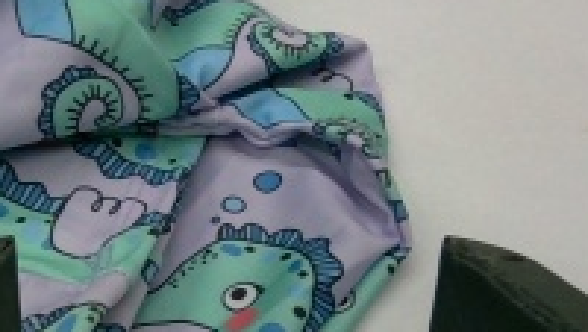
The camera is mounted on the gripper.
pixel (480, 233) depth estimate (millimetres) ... 174
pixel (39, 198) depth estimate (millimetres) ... 156
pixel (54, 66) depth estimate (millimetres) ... 155
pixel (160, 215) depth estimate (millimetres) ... 149
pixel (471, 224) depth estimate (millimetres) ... 176
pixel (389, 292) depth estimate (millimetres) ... 158
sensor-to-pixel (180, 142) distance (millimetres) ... 180
